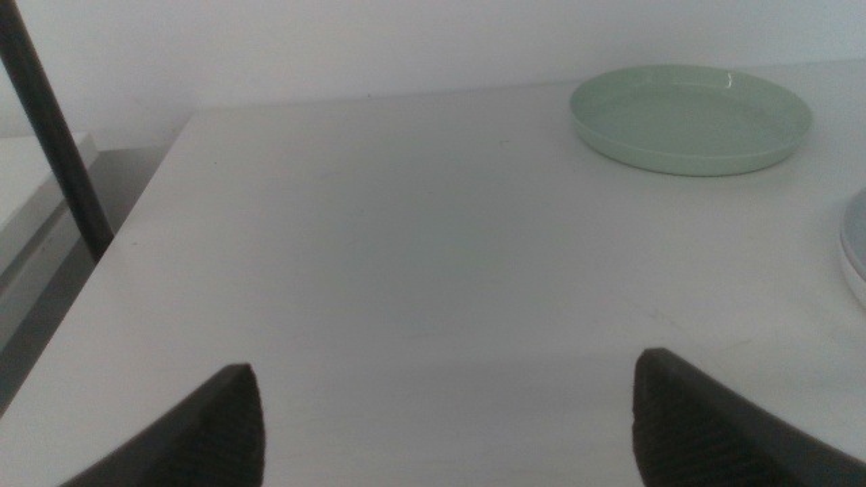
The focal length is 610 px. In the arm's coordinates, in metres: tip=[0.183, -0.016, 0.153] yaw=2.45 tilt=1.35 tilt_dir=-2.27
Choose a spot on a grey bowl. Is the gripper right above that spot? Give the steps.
Grey bowl: pixel (855, 244)
Where the gripper would land: below the picture
Error right in the picture ≈ 0.250 m
Error up in the picture ≈ 0.221 m
Picture right, in the arm's axes = (cos(yaw), sin(yaw)) = (cos(2.45), sin(2.45)) = (-0.770, 0.638)
Picture up, in the arm's axes = (-sin(yaw), cos(yaw)) = (-0.638, -0.770)
Move = error right × picture right + error up × picture up = 0.250 × (-0.770, 0.638) + 0.221 × (-0.638, -0.770) = (-0.333, -0.011) m
Target = tip + move = (0.183, -0.016) + (-0.333, -0.011) = (-0.150, -0.027) m
Length of the move = √((-0.333)² + (-0.011)²) = 0.333 m
Lined up (within 0.02 m)? 0.333 ≥ 0.02, so no
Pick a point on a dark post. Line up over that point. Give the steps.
Dark post: pixel (56, 129)
Where the gripper would land: below the picture
Error right in the picture ≈ -0.229 m
Error up in the picture ≈ 0.267 m
Picture right, in the arm's axes = (cos(yaw), sin(yaw)) = (cos(2.45), sin(2.45)) = (-0.770, 0.638)
Picture up, in the arm's axes = (-sin(yaw), cos(yaw)) = (-0.638, -0.770)
Move = error right × picture right + error up × picture up = -0.229 × (-0.770, 0.638) + 0.267 × (-0.638, -0.770) = (0.006, -0.352) m
Target = tip + move = (0.183, -0.016) + (0.006, -0.352) = (0.189, -0.368) m
Length of the move = √(0.006² + (-0.352)²) = 0.352 m
Lined up before moving (within 0.02 m)? 0.352 ≥ 0.02, so no
